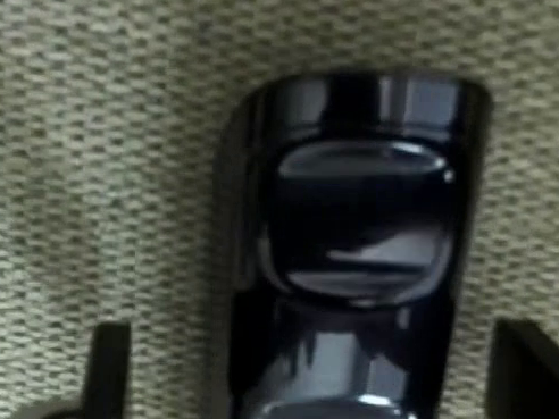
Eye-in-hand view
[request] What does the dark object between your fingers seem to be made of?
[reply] It seems to be made of smooth, shiny plastic.
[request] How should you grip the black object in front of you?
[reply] Gently, by its long sides
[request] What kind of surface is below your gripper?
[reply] Beige woven fabric
[request] Depth estimate for the glossy black remote seen at (x=351, y=293), please. Tell me briefly.
[reply] Around 5.5 inches.
